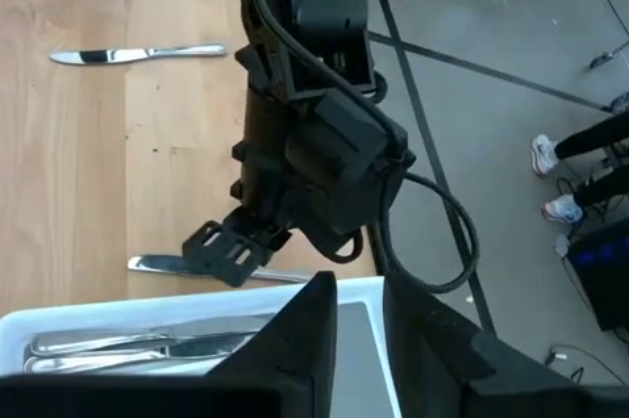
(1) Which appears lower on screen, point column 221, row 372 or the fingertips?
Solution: Point column 221, row 372
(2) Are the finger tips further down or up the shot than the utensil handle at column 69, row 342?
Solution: Up
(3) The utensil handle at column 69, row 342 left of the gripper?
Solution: Yes
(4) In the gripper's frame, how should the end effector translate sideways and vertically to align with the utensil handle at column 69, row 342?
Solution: 22.3 centimeters left, then 17.1 centimeters down
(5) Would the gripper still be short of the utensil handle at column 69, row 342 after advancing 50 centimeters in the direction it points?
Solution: No
